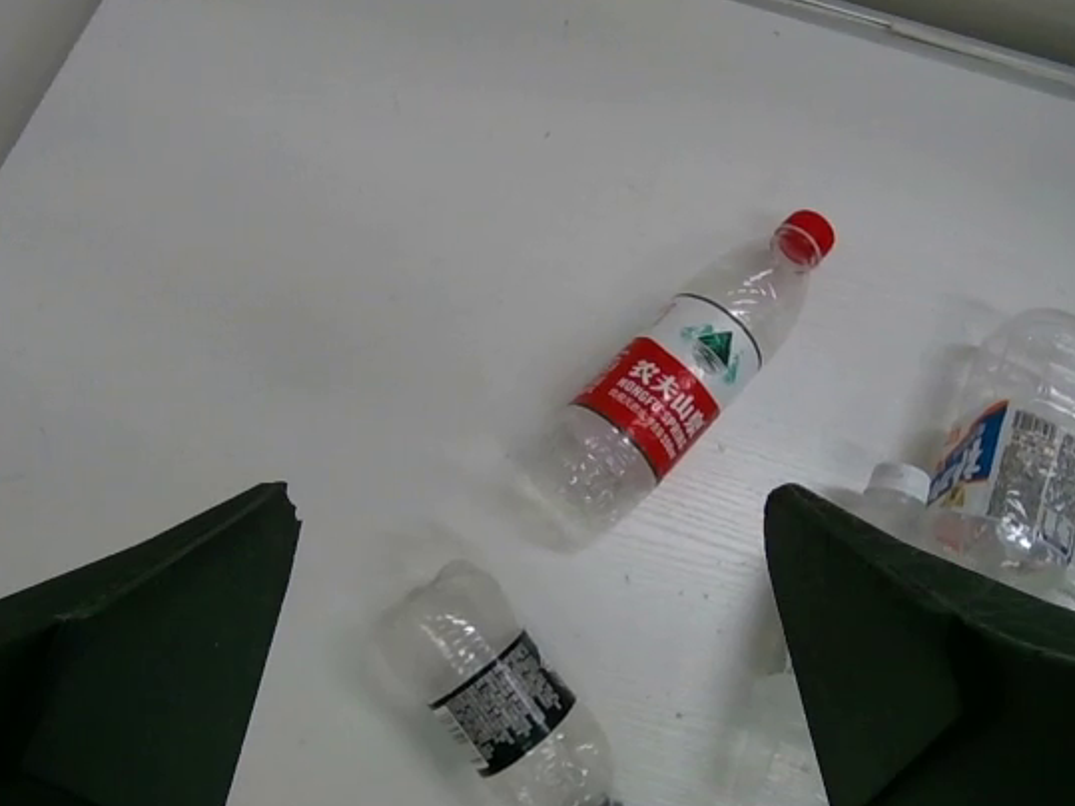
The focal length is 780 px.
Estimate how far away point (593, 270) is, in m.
0.477
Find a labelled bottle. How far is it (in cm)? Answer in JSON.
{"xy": [1020, 451], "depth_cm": 40.0}
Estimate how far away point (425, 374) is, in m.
0.446
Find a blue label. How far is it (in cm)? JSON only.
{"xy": [972, 461], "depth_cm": 41.0}
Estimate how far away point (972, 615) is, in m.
0.082
